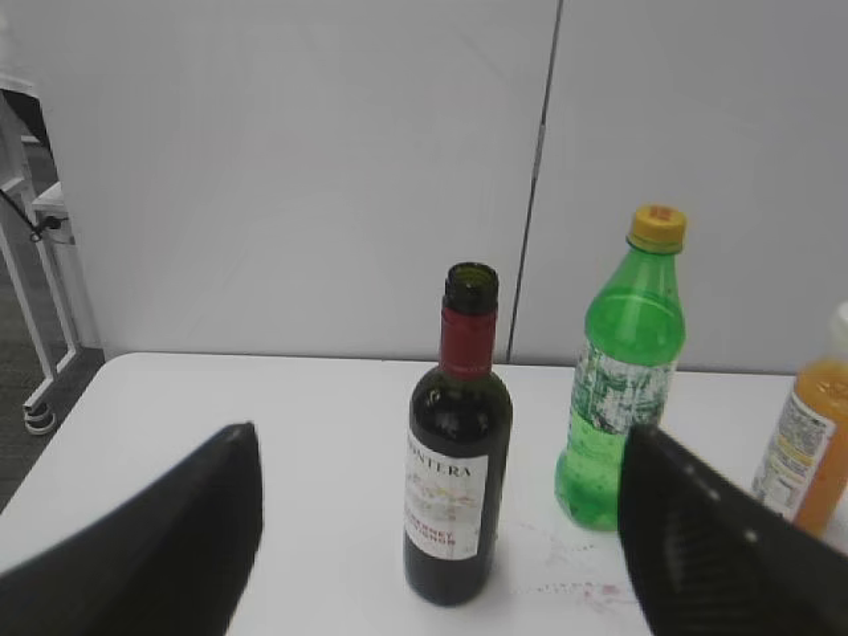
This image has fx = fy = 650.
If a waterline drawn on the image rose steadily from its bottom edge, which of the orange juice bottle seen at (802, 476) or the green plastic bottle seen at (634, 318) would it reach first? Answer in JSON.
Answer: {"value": "the orange juice bottle"}
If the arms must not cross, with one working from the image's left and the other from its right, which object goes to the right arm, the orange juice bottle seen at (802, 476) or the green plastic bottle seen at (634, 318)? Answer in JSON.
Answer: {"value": "the orange juice bottle"}
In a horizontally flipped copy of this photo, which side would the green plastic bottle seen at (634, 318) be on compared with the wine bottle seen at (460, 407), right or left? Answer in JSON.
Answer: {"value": "left"}
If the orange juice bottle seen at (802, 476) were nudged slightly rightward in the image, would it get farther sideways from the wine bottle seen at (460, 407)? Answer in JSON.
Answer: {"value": "yes"}
